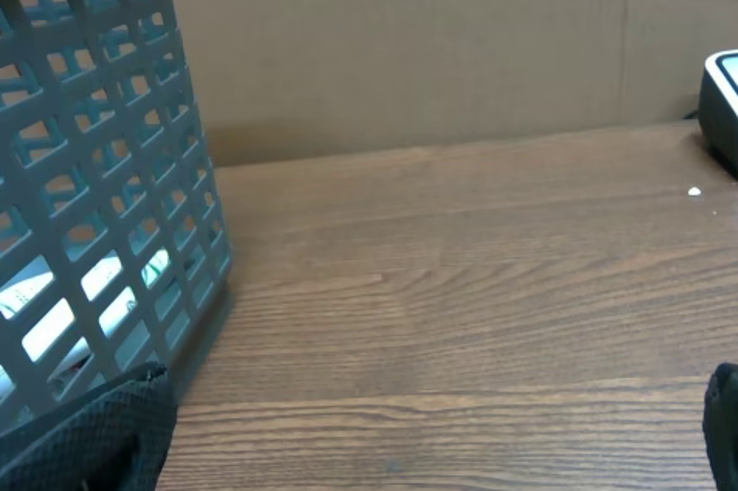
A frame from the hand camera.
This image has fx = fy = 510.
> How much space is there between your fingertips and the basket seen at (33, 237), in cm? Number only.
19.5
